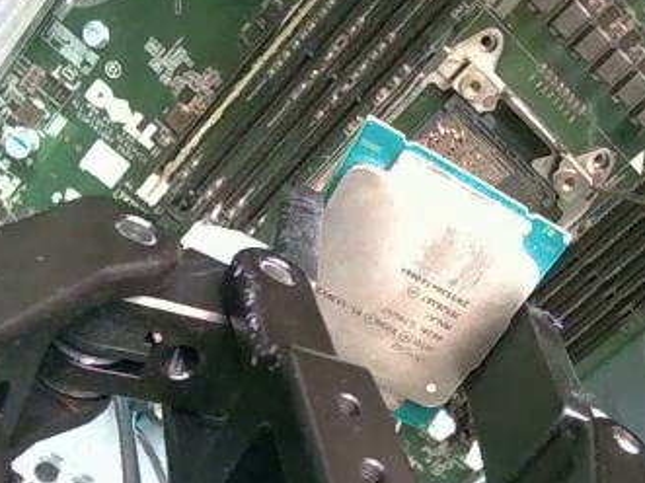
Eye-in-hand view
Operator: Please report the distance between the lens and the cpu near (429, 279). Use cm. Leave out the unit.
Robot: 14.3
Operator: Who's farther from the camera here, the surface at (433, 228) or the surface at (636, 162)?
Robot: surface at (636, 162)
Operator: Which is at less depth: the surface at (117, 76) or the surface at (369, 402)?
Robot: surface at (369, 402)
